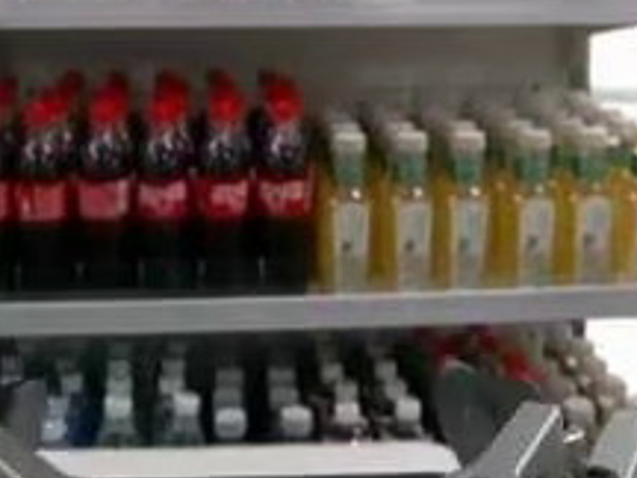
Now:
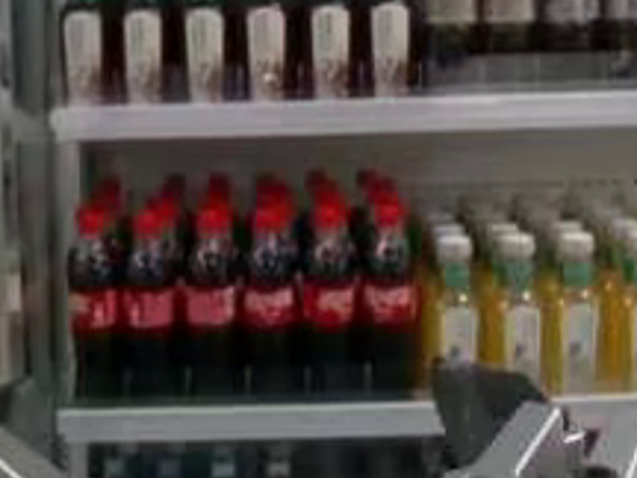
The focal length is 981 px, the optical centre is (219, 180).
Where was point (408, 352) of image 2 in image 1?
[302, 247]
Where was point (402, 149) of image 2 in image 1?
[301, 43]
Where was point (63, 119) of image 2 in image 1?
out of view
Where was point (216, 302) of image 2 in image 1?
[110, 196]
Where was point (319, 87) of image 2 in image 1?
out of view
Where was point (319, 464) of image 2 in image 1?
[216, 361]
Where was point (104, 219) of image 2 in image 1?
out of view
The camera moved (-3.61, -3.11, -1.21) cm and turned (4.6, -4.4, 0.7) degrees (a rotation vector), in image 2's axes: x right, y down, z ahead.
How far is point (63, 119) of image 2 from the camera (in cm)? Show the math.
Match in image 1: out of view, so can't triangulate
Depth by eye ≈ 111.7 cm
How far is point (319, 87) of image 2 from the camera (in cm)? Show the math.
Match in image 1: out of view, so can't triangulate
Depth by eye ≈ 116.5 cm
